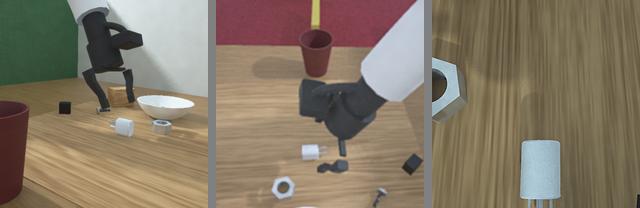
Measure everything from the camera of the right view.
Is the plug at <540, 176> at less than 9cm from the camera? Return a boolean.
false
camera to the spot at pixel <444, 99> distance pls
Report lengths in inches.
around 6.5in
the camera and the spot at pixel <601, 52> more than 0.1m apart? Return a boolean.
true
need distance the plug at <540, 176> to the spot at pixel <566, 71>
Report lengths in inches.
around 3.5in
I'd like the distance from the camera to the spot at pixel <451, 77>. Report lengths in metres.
around 0.170m
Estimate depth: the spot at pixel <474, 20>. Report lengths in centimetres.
around 20.5cm
